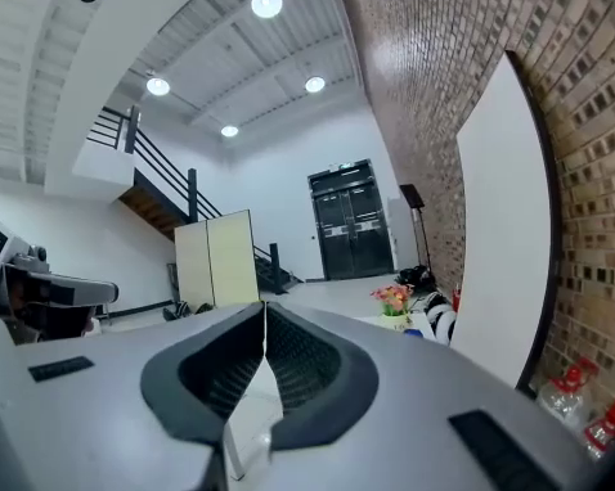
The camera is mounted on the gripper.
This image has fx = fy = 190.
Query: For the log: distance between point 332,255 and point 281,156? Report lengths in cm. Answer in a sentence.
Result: Going straight from point 332,255 to point 281,156 covers 368.9 cm.
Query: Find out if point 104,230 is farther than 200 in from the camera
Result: no
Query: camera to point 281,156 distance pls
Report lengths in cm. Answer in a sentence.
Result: From where the picture was taken, point 281,156 is about 607.7 cm away.
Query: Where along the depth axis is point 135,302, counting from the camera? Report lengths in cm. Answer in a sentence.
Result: The range from the camera to point 135,302 is 329.7 cm.
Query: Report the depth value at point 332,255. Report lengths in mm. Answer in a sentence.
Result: Looking through the camera, point 332,255 is about 5925 mm away.
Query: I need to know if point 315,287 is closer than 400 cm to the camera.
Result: no
